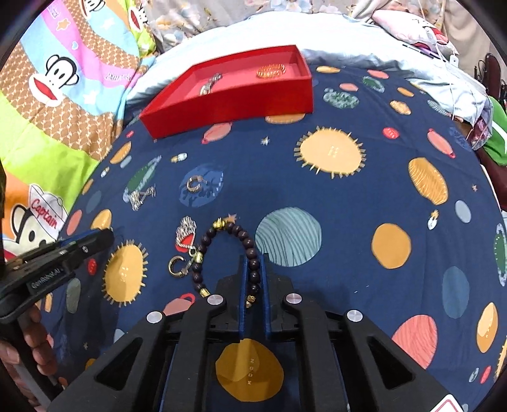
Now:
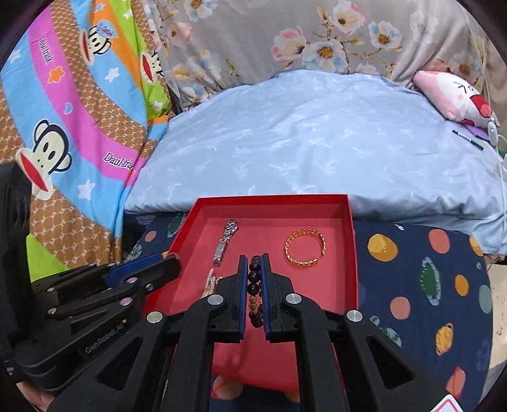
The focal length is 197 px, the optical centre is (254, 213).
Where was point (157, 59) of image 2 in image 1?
[143, 12]
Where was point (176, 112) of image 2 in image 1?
[160, 52]
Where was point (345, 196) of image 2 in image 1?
[295, 46]
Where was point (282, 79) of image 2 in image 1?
[254, 18]
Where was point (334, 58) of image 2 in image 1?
[299, 2]
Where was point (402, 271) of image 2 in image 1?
[346, 77]
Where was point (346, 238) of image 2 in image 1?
[299, 63]
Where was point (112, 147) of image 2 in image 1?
[112, 70]
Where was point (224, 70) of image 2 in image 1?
[202, 17]
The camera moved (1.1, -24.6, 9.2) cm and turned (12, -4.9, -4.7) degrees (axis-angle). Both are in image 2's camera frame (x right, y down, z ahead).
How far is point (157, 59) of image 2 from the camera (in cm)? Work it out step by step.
In image 1: (143, 12)
Lens distortion: too large to triangulate
Estimated depth ≈ 63.0 cm
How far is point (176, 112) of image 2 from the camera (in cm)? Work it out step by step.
In image 1: (160, 52)
Lens distortion: too large to triangulate
Estimated depth ≈ 86.8 cm
